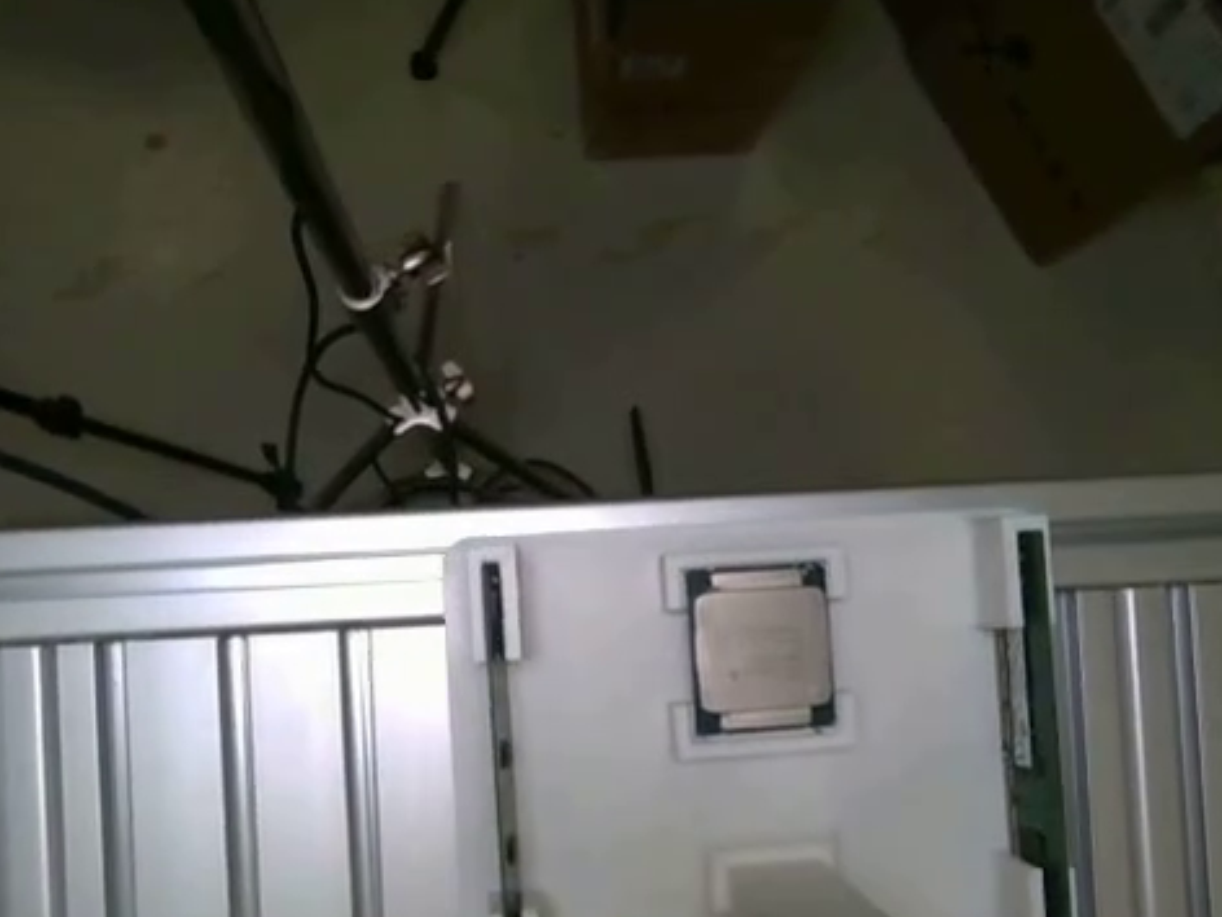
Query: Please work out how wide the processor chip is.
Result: 1.7 inches
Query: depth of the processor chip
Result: 12.6 inches
